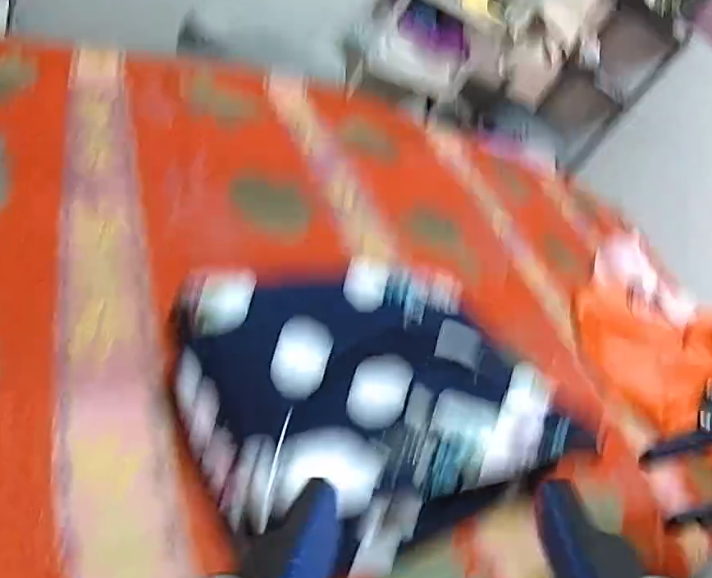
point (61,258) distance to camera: 28.3 cm
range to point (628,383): 47.1 cm
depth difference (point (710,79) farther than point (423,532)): 103.2 cm
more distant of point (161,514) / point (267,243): point (267,243)
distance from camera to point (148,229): 33.3 cm
